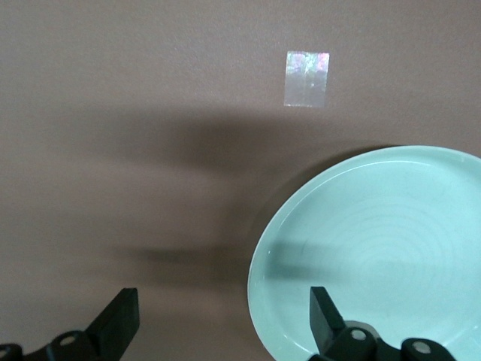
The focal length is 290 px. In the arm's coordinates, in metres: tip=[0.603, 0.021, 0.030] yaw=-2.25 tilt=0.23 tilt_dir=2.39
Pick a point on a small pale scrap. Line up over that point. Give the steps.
Small pale scrap: pixel (306, 68)
Spot straight below the gripper: (228, 256)
Error right in the picture ≈ 0.048 m
Error up in the picture ≈ 0.120 m
Picture right, in the arm's axes = (cos(yaw), sin(yaw)) = (cos(-2.25), sin(-2.25)) = (-0.628, -0.778)
Picture up, in the arm's axes = (-sin(yaw), cos(yaw)) = (0.778, -0.628)
Move = error right × picture right + error up × picture up = 0.048 × (-0.628, -0.778) + 0.120 × (0.778, -0.628) = (0.063, -0.113) m
Target = tip + move = (0.603, 0.021) + (0.063, -0.113) = (0.666, -0.092) m
Distance to move = √(0.063² + (-0.113)²) = 0.129 m
Lined up to begin with (within 0.02 m)? 0.129 ≥ 0.02, so no
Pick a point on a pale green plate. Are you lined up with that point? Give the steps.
Pale green plate: pixel (381, 231)
Spot straight below the gripper: (228, 256)
Error right in the picture ≈ 0.102 m
Error up in the picture ≈ 0.018 m
Picture right, in the arm's axes = (cos(yaw), sin(yaw)) = (cos(-2.25), sin(-2.25)) = (-0.628, -0.778)
Picture up, in the arm's axes = (-sin(yaw), cos(yaw)) = (0.778, -0.628)
Move = error right × picture right + error up × picture up = 0.102 × (-0.628, -0.778) + 0.018 × (0.778, -0.628) = (-0.050, -0.091) m
Target = tip + move = (0.603, 0.021) + (-0.050, -0.091) = (0.553, -0.070) m
Distance to move = √((-0.050)² + (-0.091)²) = 0.104 m
Lined up (within 0.02 m)? 0.104 ≥ 0.02, so no
